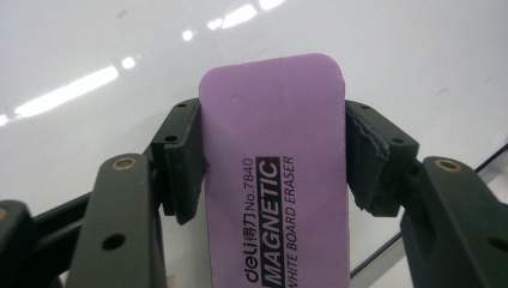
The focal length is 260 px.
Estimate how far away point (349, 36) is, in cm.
13.7
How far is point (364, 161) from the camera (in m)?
0.085
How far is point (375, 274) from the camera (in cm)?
16.4
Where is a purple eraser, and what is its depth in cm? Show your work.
Location: (272, 100)
Endpoints: (206, 174), (345, 170)
Size in pixels = √((345 − 206)² + (174 − 170)²) = 139 px
Actual size ≈ 5.2 cm
Depth = focal length × actual size ÷ size in pixels = 260 × 5.2 ÷ 139 = 9.7 cm
